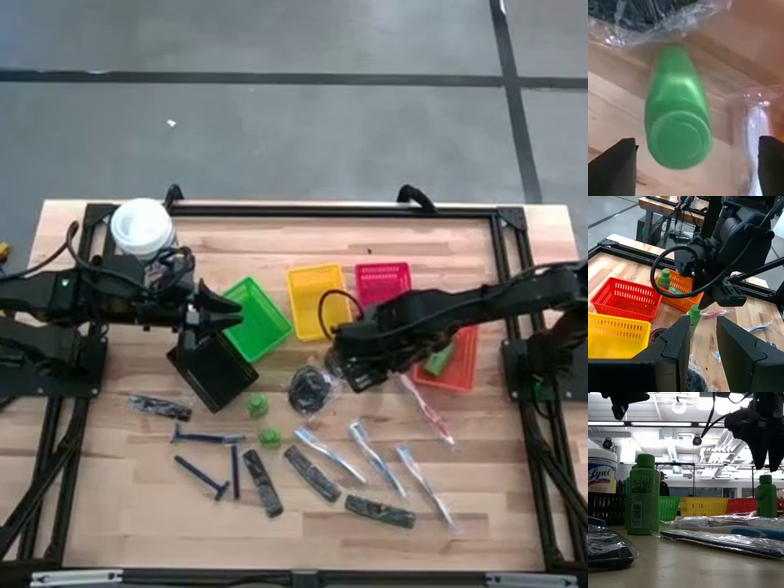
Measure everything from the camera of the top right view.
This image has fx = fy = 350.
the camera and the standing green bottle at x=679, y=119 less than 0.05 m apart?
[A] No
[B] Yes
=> [A] No
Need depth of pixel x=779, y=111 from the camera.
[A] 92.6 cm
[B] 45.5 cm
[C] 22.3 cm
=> [C] 22.3 cm
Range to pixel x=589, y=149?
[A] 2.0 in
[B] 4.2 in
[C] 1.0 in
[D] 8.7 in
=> [D] 8.7 in
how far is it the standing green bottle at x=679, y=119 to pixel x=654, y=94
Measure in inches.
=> 0.8 in
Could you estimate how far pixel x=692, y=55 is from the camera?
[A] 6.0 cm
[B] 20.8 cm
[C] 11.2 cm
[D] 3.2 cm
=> [B] 20.8 cm
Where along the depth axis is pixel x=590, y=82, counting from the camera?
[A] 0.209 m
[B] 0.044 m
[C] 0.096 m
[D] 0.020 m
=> [A] 0.209 m
